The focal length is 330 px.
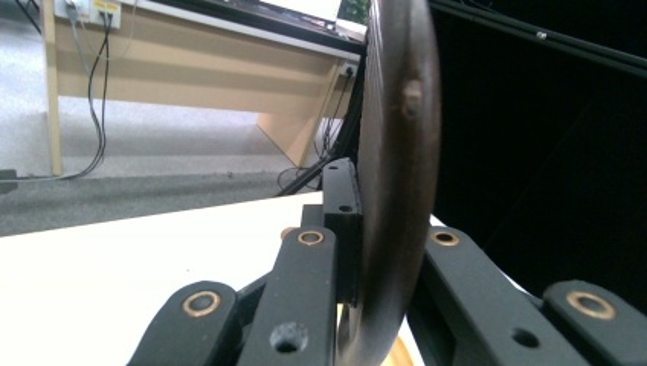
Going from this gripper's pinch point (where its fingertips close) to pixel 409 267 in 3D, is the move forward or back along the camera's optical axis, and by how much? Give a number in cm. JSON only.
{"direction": "back", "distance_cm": 4.8}

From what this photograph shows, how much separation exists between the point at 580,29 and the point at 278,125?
152.4cm

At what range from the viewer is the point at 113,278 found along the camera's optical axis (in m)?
0.277

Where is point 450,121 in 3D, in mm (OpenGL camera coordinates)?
(480, 227, -1226)

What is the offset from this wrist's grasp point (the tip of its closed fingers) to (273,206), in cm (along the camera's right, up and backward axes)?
(-7.7, -2.7, -34.3)

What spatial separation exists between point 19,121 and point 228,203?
104.0 cm

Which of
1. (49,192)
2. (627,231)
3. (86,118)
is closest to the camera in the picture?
(627,231)

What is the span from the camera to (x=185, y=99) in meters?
1.396

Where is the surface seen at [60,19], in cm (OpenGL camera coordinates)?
(-81.9, 51.1, -102.7)

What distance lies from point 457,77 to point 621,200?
619 mm

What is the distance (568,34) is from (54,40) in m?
1.579

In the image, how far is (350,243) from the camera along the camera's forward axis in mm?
87

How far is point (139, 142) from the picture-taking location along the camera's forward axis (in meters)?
1.665

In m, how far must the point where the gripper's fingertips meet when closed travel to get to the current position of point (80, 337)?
0.231

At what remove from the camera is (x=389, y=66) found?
5.6cm

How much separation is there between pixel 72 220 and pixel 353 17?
1705 millimetres

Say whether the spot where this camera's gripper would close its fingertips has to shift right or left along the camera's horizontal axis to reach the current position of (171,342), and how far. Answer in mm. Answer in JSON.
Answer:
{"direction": "left", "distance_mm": 34}

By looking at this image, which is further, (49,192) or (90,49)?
(49,192)

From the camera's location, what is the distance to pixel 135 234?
0.336m

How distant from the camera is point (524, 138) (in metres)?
1.053

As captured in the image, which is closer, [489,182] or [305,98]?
[489,182]

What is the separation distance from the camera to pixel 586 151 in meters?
0.938

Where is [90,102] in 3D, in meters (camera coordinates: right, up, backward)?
(-0.850, 0.291, -1.205)

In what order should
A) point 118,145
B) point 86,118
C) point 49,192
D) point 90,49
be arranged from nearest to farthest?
point 90,49
point 49,192
point 86,118
point 118,145

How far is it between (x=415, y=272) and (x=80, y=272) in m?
0.313

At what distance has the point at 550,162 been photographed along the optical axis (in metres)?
1.008

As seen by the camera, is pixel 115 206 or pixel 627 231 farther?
pixel 115 206
